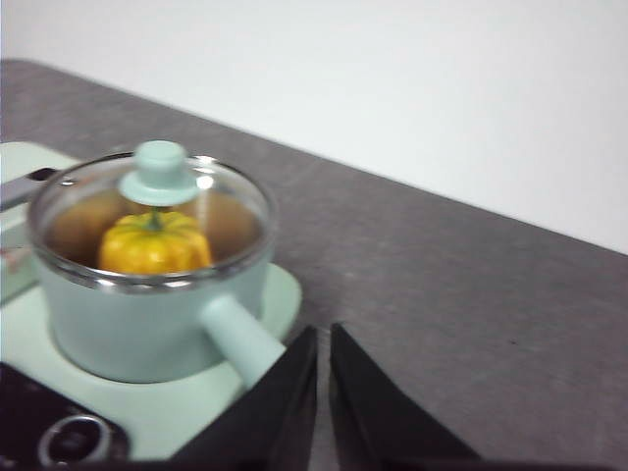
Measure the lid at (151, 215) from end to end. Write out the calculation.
Actual span ≈ 15.3 cm
Edge pixels: (33, 243), (263, 190)
Span in the image = √((263 − 33)² + (243 − 190)²) = 236 px
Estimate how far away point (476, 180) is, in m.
0.699
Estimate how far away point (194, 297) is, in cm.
26.1
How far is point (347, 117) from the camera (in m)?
0.730
